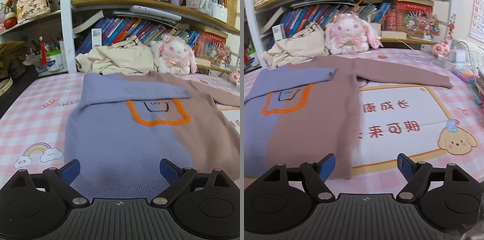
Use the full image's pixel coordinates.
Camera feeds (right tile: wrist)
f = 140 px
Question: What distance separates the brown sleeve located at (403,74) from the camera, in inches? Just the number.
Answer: 15.1

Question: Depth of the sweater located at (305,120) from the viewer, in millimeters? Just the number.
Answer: 259

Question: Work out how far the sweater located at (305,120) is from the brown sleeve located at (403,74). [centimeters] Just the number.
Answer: 29.8

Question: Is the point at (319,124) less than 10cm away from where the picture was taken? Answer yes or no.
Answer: No.

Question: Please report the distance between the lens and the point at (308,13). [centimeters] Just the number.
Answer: 46.3

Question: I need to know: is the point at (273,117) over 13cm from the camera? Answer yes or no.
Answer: Yes.

